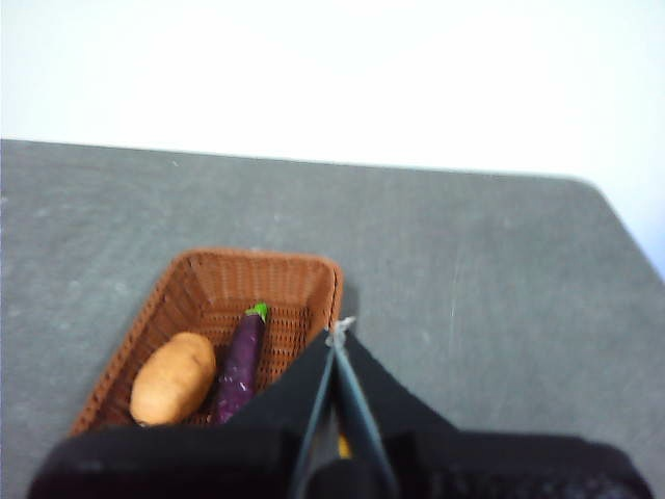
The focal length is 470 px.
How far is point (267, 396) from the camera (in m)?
0.09
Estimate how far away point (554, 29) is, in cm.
67.4
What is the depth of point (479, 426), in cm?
45.0
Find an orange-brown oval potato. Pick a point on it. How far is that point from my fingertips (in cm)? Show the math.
Where the fingertips would meet: pixel (340, 338), depth ≈ 13.4 cm
Orange-brown oval potato: pixel (174, 379), depth ≈ 39.2 cm
Ahead = object depth - fingertip depth = 39.2 - 13.4 = 25.8 cm
Right of the fingertips ≈ -13.9 cm
Down from the fingertips ≈ 8.4 cm
Distance = √(ahead² + right² + down²) = √(25.8² + (-13.9)² + 8.4²) = 30.5 cm
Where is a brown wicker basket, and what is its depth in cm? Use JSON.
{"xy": [202, 295], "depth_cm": 53.8}
